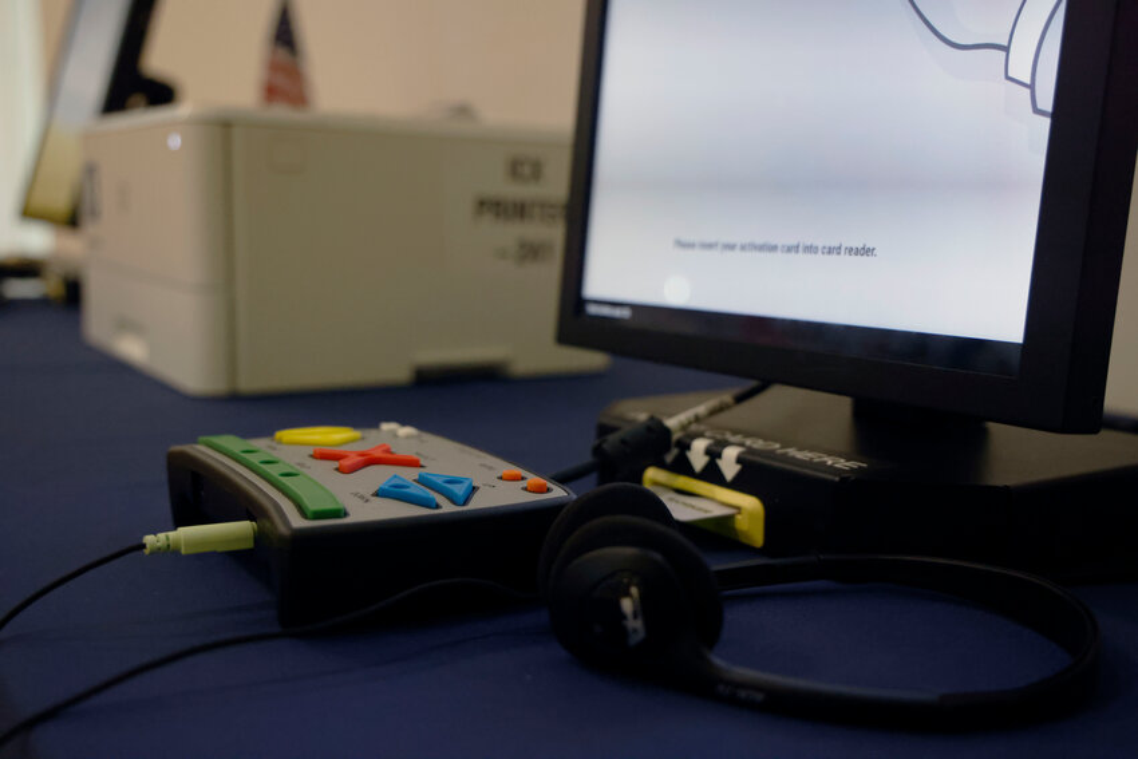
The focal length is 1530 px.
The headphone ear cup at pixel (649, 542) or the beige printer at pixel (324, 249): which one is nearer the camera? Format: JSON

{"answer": "headphone ear cup"}

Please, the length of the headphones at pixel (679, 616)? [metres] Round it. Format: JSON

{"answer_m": 0.17}

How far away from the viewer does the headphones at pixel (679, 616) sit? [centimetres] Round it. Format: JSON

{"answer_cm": 47}

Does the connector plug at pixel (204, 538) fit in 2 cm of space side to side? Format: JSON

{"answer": true}

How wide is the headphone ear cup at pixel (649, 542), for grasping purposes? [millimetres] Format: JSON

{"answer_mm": 50}

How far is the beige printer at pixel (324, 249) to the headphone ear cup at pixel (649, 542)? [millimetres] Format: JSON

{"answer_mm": 591}

